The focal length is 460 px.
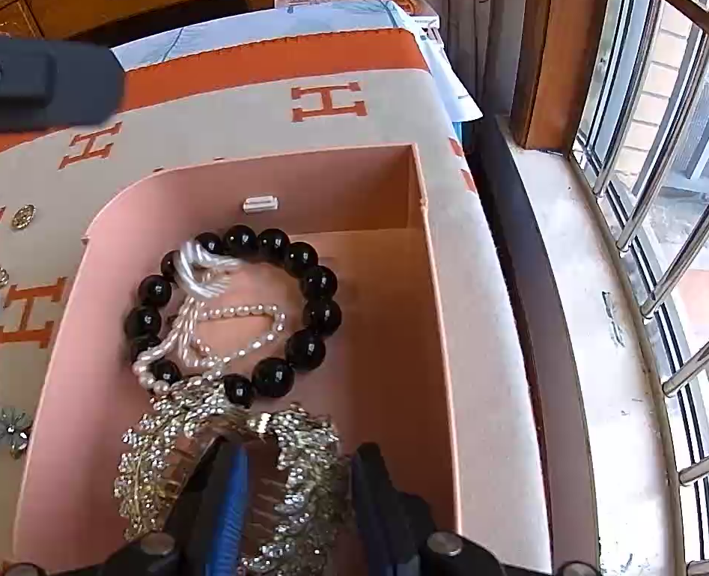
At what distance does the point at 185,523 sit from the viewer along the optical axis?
80mm

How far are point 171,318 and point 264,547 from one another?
0.110m

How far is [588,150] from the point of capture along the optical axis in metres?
0.747

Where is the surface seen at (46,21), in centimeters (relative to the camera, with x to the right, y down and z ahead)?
(-68.0, -65.5, 75.4)

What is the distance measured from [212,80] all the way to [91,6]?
79.1cm

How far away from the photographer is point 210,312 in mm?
184

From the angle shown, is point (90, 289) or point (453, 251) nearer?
point (90, 289)

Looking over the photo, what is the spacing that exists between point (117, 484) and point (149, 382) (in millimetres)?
44

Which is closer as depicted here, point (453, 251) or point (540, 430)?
point (453, 251)

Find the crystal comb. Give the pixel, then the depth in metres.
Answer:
[290,496], 0.114 metres

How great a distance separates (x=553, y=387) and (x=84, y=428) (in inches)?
25.20

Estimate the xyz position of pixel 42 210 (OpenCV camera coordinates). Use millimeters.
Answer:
(-204, -58, 250)

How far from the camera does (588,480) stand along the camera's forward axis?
0.471 meters

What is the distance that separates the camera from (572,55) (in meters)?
0.625

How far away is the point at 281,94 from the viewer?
292 millimetres

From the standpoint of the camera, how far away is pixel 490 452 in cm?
15.1

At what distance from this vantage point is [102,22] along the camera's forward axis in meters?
0.793
